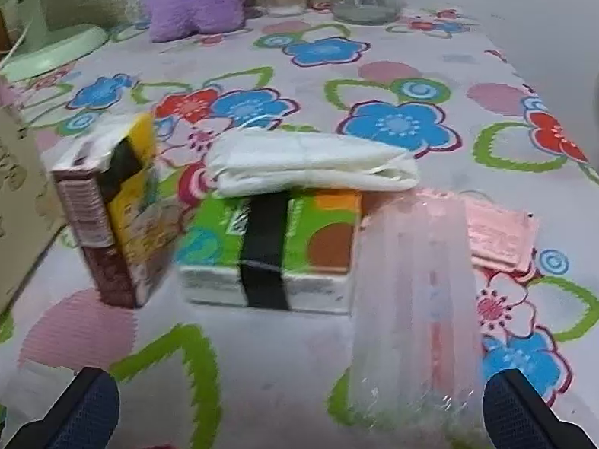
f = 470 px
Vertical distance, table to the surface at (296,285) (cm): 1.5
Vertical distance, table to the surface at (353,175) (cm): 3.5
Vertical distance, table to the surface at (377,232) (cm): 2.1
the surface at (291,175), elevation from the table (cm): 4.0
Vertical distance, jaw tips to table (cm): 3.2
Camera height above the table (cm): 14.5
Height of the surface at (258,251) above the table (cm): 2.4
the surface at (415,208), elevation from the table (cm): 2.3
